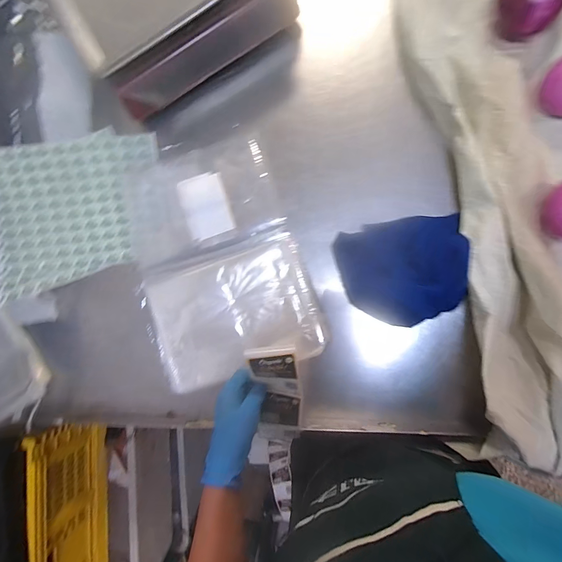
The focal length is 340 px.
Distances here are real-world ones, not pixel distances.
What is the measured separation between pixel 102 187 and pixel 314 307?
0.41 m

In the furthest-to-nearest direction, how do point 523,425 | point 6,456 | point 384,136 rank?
point 6,456
point 384,136
point 523,425

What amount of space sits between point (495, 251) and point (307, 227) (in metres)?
0.28

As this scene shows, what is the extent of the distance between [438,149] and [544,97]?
0.16 metres

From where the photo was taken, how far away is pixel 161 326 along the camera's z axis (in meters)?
0.56

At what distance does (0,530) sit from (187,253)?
0.64 m

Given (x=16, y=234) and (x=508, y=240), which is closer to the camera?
(x=508, y=240)

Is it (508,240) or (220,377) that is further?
(220,377)

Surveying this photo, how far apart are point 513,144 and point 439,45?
177 millimetres

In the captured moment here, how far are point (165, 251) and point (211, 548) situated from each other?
419mm

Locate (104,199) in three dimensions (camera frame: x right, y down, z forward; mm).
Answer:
(-301, -138, 575)

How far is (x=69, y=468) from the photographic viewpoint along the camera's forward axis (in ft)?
2.49

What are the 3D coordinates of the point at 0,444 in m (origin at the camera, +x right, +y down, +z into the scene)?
(-0.509, 0.297, 0.613)

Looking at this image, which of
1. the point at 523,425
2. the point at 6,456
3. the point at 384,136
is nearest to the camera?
the point at 523,425

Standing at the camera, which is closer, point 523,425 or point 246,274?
point 523,425

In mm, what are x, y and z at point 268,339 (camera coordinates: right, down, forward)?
(-20, 95, 547)

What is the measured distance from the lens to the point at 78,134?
563 mm

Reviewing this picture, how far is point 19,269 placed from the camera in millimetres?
571

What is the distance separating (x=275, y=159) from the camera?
1.805ft

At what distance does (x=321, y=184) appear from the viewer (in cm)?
56.4

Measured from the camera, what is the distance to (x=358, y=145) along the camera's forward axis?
0.55 m

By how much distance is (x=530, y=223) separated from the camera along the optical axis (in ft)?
1.53

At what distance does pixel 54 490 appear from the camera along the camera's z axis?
71.8 centimetres
